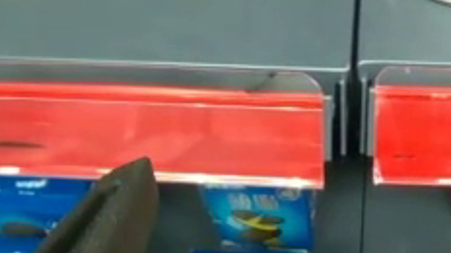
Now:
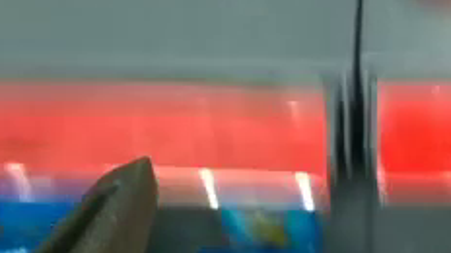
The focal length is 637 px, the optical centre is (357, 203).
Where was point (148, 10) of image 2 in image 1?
[144, 9]
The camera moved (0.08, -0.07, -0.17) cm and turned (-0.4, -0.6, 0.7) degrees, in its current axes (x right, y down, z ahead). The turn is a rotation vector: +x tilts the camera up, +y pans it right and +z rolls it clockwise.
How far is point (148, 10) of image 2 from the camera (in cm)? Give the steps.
Same point in image 1: (144, 9)
Lens distortion: small
With the camera's turn undone = (144, 9) rotated by (0.4, 0.6, -0.7) degrees = (149, 7)
Disparity in y = 7 − 10 = -3 px, too small to triangulate
Estimated depth ≈ 28.9 cm
